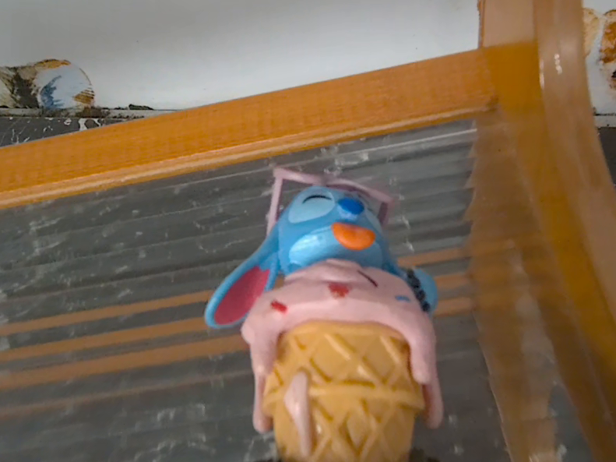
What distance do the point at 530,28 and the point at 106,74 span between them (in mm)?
406

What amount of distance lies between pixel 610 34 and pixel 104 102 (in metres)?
0.405

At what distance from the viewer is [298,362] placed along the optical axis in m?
0.096

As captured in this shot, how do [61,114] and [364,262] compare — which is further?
[61,114]

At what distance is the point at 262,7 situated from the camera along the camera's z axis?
0.355 meters

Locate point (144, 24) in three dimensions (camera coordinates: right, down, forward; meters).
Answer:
(-0.121, -0.145, 0.392)

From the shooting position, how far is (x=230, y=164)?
0.170 metres

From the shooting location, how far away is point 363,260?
4.36 inches

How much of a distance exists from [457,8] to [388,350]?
0.283 m

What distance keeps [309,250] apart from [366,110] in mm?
69

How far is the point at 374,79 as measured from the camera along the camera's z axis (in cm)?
16.9

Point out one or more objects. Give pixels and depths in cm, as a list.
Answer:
- blue-topped ice-cream cone [343, 361]: 9.4 cm

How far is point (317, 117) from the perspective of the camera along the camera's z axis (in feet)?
0.553

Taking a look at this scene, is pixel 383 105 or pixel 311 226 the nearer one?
pixel 311 226

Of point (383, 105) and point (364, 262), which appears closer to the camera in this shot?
point (364, 262)

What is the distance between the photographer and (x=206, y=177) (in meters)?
0.172

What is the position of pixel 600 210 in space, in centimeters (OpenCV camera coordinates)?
(6.4, -0.4, 10.9)

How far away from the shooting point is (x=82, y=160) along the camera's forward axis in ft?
0.595
